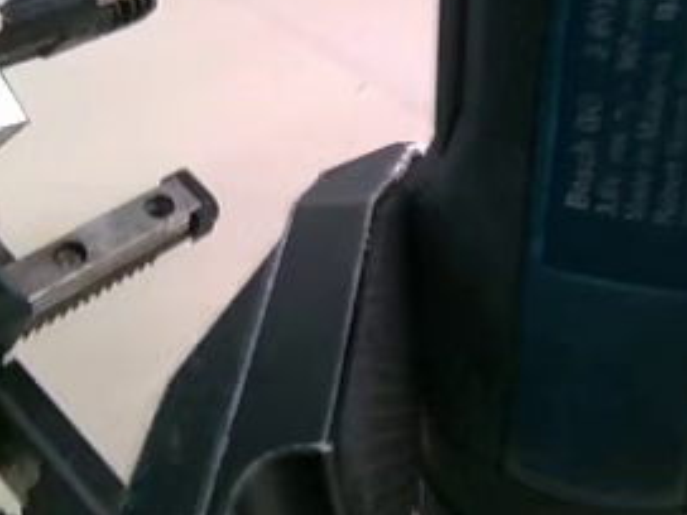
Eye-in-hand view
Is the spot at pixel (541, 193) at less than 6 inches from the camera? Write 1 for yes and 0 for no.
1
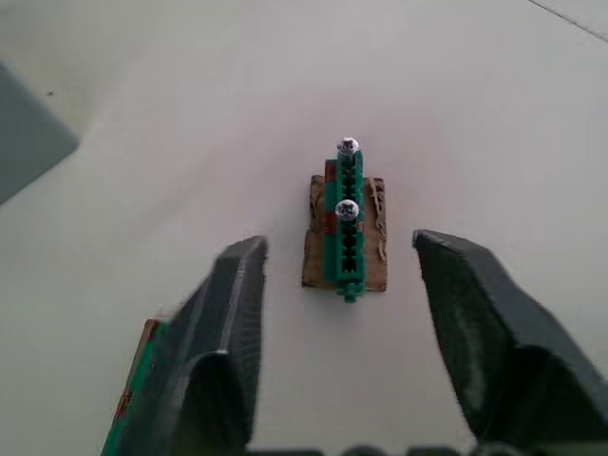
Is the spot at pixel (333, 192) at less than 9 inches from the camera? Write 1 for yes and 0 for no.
1
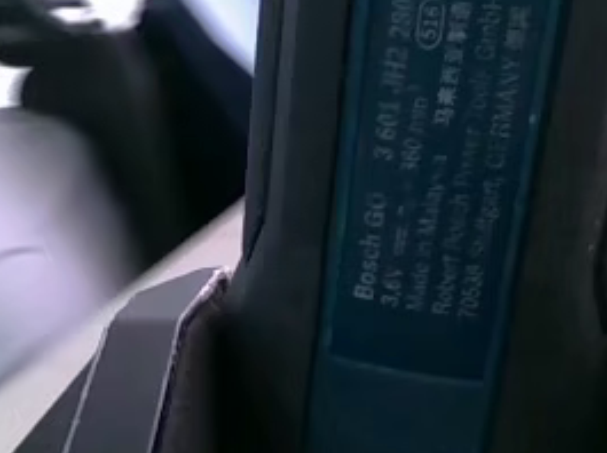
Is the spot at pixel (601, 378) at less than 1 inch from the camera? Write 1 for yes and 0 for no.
0
